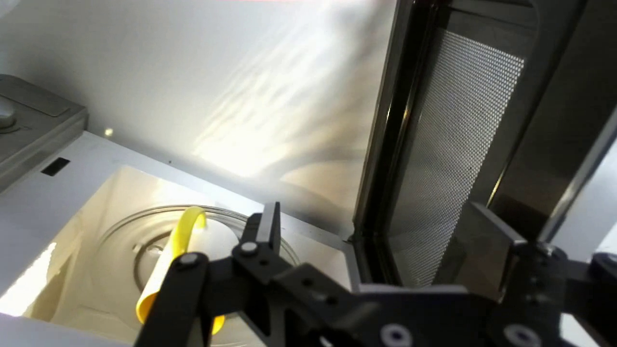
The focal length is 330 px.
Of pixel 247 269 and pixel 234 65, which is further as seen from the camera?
pixel 234 65

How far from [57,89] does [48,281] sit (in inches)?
7.60

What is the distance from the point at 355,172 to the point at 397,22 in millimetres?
174

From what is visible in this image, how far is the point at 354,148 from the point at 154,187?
0.229 metres

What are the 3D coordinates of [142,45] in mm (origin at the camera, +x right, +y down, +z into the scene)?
(-157, -126, 323)

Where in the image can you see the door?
(458, 145)

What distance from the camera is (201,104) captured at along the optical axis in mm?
357

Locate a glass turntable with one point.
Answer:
(115, 270)

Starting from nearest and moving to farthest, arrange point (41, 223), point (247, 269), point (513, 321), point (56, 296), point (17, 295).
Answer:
point (513, 321), point (247, 269), point (17, 295), point (41, 223), point (56, 296)

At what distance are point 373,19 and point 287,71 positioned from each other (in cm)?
9.8

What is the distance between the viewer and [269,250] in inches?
4.47

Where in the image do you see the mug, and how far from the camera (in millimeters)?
(178,240), 292 millimeters

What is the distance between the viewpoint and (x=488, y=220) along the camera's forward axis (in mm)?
136

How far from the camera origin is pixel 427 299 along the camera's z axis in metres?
0.089

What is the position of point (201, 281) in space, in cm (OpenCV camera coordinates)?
(-3.0, 3.2, 9.7)

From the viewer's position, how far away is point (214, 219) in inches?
14.79

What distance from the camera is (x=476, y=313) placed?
8.3 centimetres

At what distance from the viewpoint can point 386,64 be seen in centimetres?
33.1

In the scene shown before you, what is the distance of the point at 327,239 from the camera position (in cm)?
42.5

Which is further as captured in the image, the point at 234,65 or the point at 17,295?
the point at 234,65
